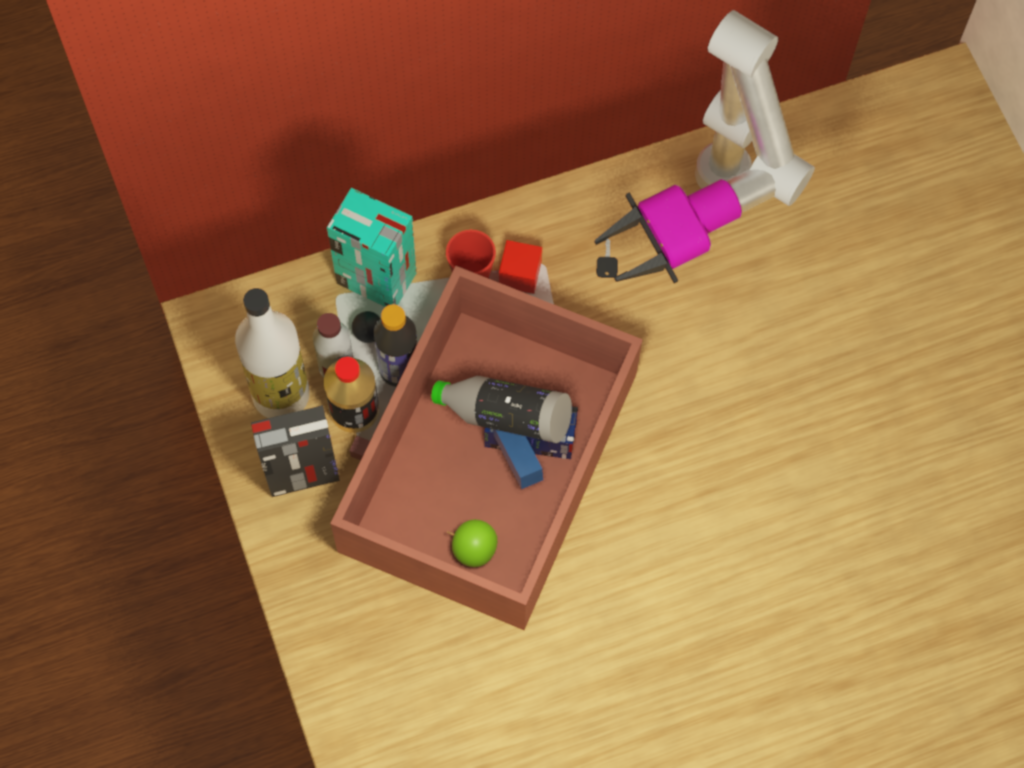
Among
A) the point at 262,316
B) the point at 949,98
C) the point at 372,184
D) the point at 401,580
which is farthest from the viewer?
the point at 372,184

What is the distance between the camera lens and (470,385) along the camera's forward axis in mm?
2504

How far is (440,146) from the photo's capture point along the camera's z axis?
313.5cm

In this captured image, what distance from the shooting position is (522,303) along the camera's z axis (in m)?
2.580

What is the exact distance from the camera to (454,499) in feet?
8.508

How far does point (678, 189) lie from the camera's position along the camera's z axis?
2474mm

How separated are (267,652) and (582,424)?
0.871 metres

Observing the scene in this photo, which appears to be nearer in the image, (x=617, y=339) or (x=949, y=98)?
(x=617, y=339)

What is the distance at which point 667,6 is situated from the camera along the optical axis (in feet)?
9.827

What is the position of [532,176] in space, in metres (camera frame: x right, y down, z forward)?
(0.034, -0.346, 3.344)

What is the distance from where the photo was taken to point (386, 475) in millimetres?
2605

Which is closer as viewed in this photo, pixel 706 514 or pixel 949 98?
pixel 706 514

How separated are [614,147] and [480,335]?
782 millimetres

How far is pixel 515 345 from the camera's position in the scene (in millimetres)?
2675

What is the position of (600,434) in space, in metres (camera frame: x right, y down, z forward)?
(0.111, 0.063, 2.504)

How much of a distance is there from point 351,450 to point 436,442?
4.43 inches

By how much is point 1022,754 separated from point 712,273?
0.746m
